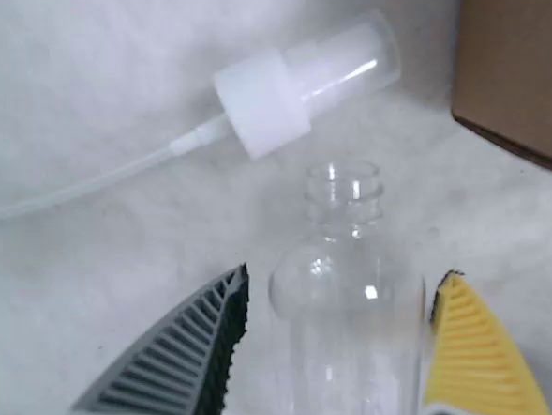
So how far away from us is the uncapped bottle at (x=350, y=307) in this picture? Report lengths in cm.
~12.9 cm
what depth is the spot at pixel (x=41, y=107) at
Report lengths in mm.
~122 mm
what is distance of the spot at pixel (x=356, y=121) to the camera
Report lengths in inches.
~4.7 in
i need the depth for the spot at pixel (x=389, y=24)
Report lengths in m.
~0.112 m
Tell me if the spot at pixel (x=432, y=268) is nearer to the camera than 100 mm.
no
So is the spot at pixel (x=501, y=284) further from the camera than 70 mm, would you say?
yes
